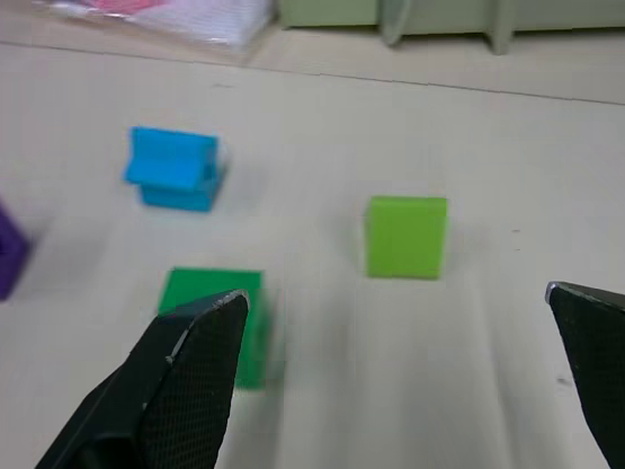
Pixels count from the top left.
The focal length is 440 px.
(1) Judging by the image, how wide do you think the lime block seen at (407, 236) is? Give it in inches. Return JSON.
Solution: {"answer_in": 1.3}
(2) I want to know how far the lime block seen at (407, 236) is from the camera. Give it in inches. Return JSON.
Solution: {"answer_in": 6.9}
